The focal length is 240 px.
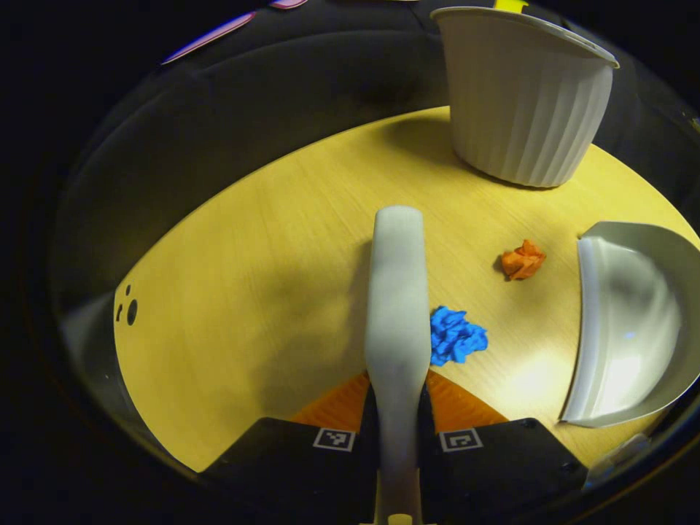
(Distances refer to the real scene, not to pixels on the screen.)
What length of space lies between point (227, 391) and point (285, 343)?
9.9 cm

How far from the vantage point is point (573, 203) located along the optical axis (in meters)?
0.189

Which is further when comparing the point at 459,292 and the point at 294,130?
the point at 294,130

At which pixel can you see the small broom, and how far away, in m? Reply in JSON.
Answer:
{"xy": [395, 307], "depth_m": 0.117}

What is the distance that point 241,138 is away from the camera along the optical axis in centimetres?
29.5

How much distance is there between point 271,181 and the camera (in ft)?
1.102

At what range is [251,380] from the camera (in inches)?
7.30

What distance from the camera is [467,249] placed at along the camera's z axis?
199 mm

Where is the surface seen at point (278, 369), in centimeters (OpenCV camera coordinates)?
(-7.0, 10.8, 18.6)

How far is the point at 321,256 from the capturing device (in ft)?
0.776

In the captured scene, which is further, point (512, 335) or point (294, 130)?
point (294, 130)

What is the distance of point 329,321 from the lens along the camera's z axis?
0.198 meters

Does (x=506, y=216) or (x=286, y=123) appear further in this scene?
(x=286, y=123)

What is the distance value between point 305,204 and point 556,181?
1.070 feet

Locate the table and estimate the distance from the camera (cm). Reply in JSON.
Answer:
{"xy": [235, 292], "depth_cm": 24.3}

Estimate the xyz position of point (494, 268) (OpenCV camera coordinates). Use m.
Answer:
(0.130, 0.006, 0.181)

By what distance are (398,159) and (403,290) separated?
0.841ft

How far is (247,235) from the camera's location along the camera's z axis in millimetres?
285
